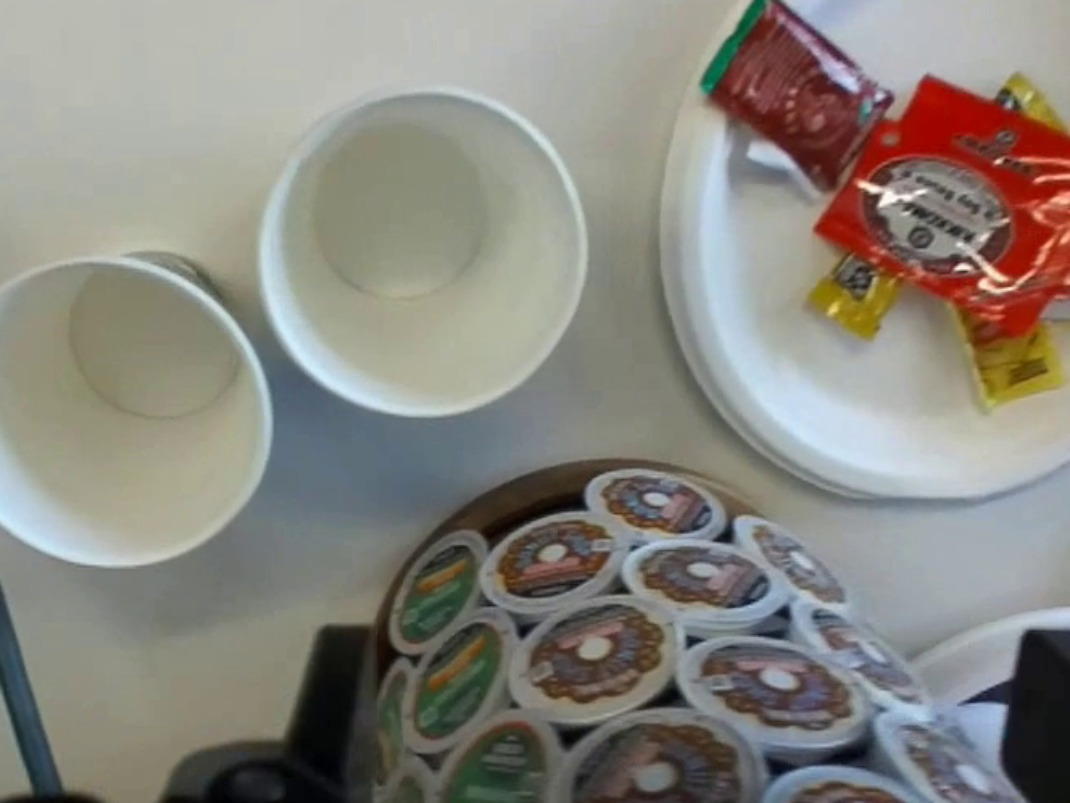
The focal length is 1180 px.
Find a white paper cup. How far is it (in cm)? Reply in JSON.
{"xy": [423, 223], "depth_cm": 41.9}
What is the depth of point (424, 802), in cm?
33.8
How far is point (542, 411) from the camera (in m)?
0.456
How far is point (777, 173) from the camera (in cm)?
42.7
